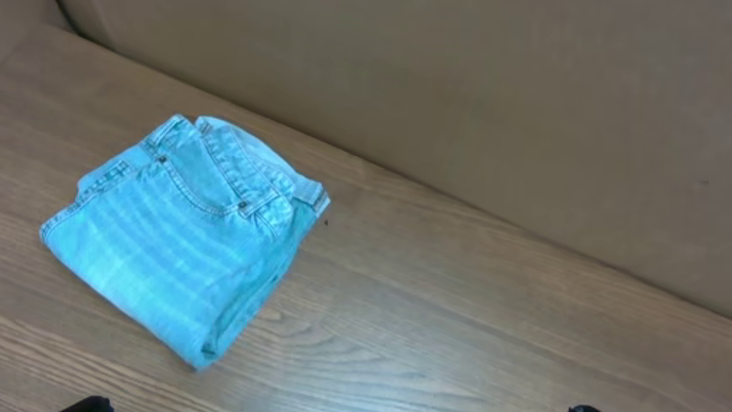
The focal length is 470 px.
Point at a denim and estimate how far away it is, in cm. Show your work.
Pixel: (181, 229)
Edges: (109, 161), (273, 288)
Apparent size = sqrt((273 - 109)**2 + (288 - 161)**2) = 207 px
Actual size ~ 24.5 cm
Depth = focal length * actual size / apparent size = 470 * 24.5 / 207 = 55.6 cm
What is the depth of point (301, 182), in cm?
61.3
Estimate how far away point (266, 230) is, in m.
0.54
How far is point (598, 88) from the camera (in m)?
0.42
